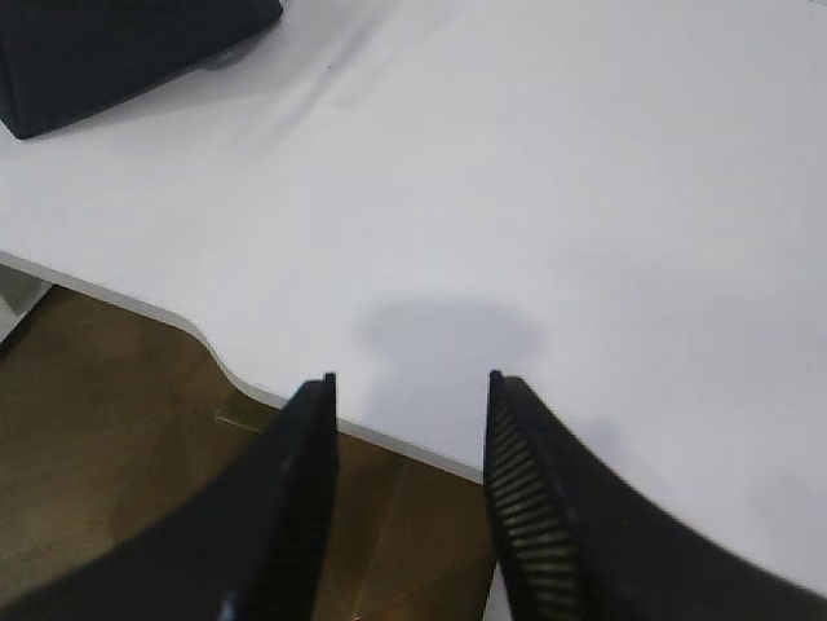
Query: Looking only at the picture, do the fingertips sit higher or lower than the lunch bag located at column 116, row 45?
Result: lower
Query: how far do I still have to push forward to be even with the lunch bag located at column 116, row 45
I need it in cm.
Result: 36.4 centimeters
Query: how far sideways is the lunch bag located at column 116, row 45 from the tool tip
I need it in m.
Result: 0.190 meters left
